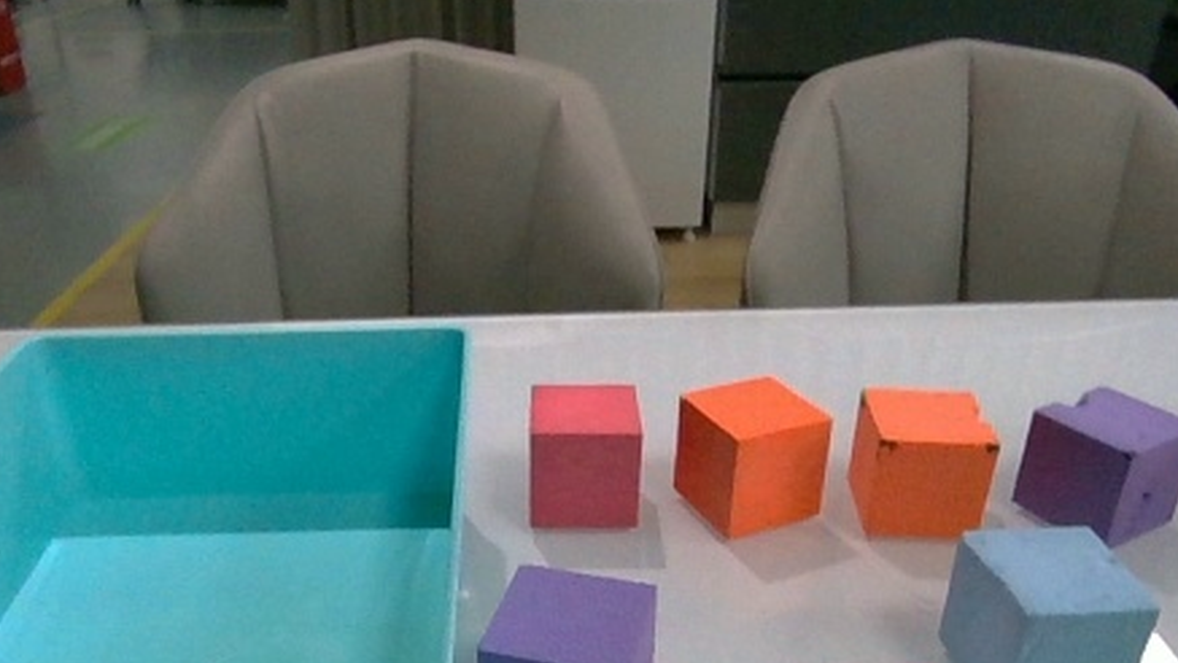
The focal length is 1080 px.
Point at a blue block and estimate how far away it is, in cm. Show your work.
Position in the image: (1047, 621)
Edge pixels: (942, 626), (1152, 626)
Size in the image = 1152 - 942 = 210 px
True size ≈ 8.7 cm
Depth = focal length × true size / size in the image = 1080 × 8.7 / 210 = 44.7 cm
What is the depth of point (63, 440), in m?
0.585
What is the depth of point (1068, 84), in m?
1.006
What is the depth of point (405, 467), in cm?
60.3
